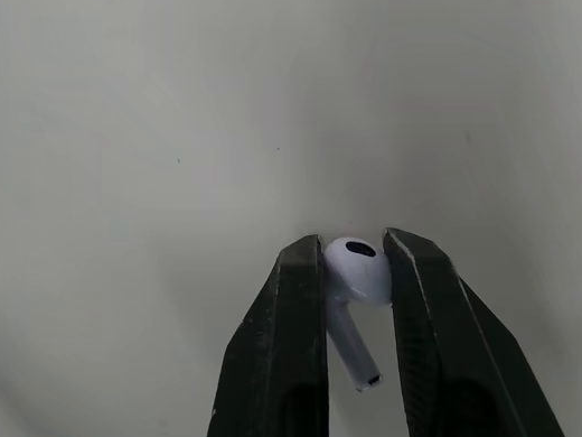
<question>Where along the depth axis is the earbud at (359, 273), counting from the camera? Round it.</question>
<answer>9 cm</answer>
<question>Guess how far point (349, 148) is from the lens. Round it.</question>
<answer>10 cm</answer>
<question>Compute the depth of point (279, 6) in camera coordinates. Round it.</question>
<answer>9 cm</answer>
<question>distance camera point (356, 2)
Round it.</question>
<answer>9 cm</answer>
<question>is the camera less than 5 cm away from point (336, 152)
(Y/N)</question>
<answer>N</answer>
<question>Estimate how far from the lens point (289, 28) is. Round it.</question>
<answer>9 cm</answer>
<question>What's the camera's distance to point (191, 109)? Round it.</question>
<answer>10 cm</answer>
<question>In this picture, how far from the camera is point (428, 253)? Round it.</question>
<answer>8 cm</answer>
